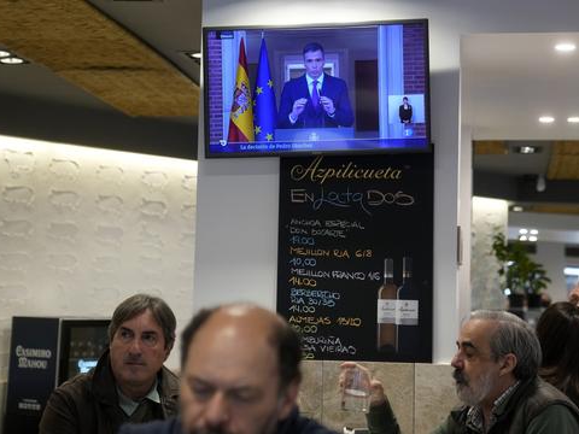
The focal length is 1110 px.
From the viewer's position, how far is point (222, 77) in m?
5.25

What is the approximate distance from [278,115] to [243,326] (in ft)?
11.9

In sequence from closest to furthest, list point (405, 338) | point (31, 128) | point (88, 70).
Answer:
point (405, 338) → point (88, 70) → point (31, 128)

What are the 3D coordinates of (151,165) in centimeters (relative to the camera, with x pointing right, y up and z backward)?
(-123, 45, -981)

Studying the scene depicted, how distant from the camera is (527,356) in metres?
3.36

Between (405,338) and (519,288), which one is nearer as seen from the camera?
(405,338)

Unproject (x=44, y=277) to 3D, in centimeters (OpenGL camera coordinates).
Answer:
(-206, -51, -926)

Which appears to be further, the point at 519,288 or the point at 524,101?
the point at 519,288

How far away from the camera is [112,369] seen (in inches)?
130

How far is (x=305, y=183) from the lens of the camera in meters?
5.22

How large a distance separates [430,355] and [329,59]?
1437 mm

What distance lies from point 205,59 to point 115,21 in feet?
4.19

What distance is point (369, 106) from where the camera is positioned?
5.11m

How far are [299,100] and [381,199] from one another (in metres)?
0.60

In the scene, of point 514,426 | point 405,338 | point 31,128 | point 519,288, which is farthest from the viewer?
point 519,288

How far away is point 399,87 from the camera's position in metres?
5.07

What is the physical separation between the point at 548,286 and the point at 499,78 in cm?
785

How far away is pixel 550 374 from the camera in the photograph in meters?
4.07

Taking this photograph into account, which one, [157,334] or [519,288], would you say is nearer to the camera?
[157,334]

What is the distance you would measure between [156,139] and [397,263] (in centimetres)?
502

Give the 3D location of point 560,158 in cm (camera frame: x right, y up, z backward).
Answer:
(275, 59, -1127)

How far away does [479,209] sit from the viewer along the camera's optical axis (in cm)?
1279

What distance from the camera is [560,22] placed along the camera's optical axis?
519cm
